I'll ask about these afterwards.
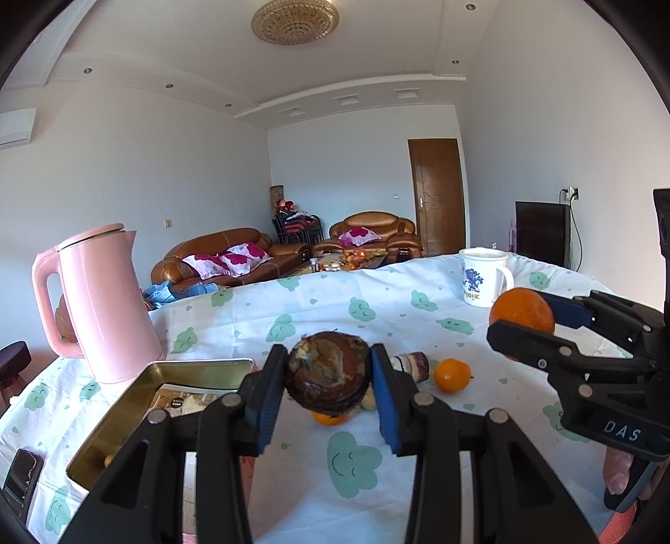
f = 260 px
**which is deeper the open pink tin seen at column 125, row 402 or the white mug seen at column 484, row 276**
white mug

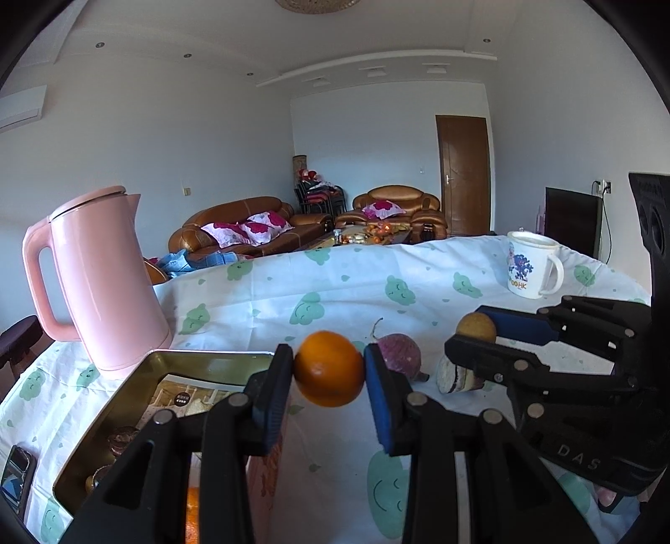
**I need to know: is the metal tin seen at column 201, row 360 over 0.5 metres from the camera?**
No.

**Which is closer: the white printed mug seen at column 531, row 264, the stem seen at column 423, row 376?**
stem

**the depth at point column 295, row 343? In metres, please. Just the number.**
0.30

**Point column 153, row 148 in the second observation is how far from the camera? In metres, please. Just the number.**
1.91

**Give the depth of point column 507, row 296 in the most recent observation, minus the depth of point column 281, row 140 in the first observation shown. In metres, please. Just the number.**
-3.96

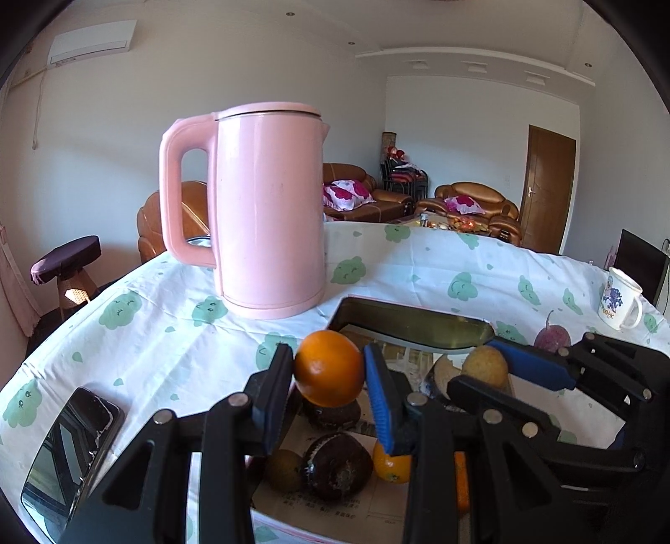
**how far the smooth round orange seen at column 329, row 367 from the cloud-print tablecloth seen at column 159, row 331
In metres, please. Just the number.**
0.23

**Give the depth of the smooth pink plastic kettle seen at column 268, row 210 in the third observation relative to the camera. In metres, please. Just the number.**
0.24

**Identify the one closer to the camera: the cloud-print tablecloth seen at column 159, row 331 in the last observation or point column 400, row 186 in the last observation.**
cloud-print tablecloth seen at column 159, row 331 in the last observation

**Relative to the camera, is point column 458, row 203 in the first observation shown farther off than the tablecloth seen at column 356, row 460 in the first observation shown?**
Yes.

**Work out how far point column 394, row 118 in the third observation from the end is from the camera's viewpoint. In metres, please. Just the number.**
3.67

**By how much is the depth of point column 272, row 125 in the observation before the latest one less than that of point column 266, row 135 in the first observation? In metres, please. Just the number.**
0.68

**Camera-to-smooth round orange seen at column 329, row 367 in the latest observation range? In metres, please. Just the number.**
0.11

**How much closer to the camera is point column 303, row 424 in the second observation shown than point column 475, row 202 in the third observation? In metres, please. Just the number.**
2.79

